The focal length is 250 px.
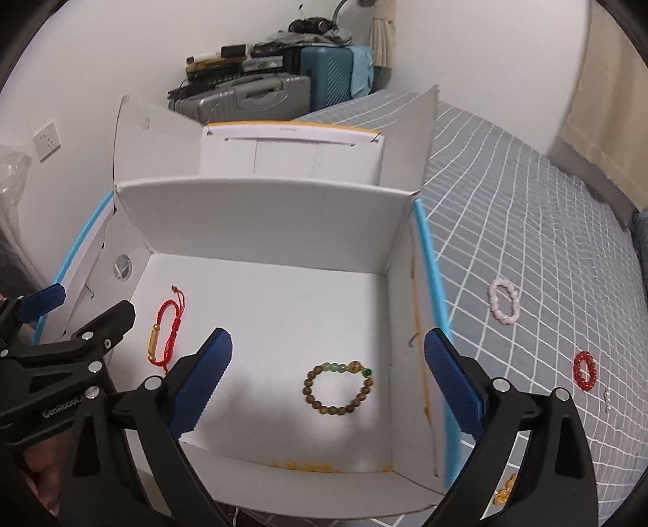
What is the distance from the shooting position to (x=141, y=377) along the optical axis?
0.631 feet

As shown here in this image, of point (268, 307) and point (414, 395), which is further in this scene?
point (268, 307)

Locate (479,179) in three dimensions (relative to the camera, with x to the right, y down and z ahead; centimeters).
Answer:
(40.1, -22.9, 55.9)

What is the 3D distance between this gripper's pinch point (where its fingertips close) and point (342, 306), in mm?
142

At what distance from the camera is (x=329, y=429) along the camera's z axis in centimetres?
18.9

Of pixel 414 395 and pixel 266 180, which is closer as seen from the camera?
pixel 414 395

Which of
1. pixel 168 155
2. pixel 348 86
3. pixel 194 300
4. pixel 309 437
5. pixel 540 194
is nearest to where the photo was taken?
pixel 309 437

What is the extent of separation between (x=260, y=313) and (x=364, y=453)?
178 mm

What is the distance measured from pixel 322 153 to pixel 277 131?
0.306ft

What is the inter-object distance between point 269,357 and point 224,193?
16.5 cm

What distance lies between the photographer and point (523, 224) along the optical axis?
451 millimetres

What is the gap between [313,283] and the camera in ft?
0.941

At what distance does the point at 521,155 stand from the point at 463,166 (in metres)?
0.406

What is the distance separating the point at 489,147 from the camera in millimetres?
696

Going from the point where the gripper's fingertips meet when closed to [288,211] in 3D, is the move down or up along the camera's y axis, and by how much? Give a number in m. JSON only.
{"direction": "up", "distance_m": 0.087}

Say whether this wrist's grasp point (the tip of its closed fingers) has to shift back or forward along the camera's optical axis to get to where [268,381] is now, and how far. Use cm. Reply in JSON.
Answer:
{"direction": "forward", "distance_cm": 8.4}

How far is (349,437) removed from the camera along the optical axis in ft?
0.608

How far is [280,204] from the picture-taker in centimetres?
22.6

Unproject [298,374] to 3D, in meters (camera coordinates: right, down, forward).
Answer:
(-0.031, 0.105, 0.221)

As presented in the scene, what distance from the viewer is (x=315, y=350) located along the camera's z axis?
9.34 inches

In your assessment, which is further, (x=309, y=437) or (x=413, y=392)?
(x=309, y=437)

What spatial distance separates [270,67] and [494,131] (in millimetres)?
898

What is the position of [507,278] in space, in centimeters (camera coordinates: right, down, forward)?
(28.4, 2.2, 32.8)

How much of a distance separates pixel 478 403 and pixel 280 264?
265 millimetres

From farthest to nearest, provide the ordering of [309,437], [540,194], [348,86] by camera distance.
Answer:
[348,86] → [540,194] → [309,437]

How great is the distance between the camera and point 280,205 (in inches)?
8.93

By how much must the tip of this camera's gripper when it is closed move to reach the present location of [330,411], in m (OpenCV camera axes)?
(-0.002, 0.097, 0.070)
